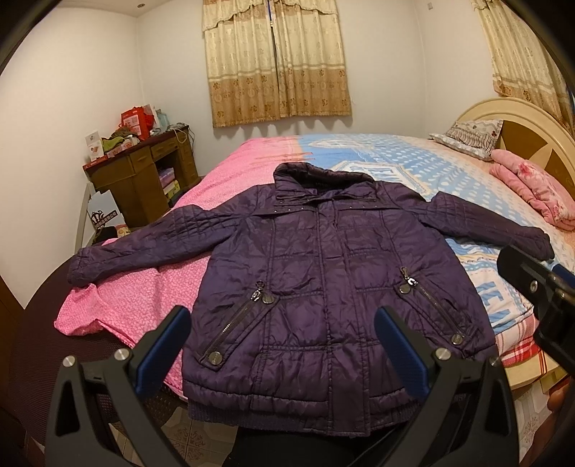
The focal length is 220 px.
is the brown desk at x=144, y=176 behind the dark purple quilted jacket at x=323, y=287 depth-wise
yes
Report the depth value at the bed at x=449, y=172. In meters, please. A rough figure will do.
0.64 m
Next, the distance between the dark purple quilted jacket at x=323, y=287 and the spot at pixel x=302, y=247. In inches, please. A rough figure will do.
4 in
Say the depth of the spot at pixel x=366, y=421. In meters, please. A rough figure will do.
0.17 m
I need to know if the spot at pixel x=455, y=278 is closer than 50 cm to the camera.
yes
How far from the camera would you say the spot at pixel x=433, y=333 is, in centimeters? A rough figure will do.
22 cm
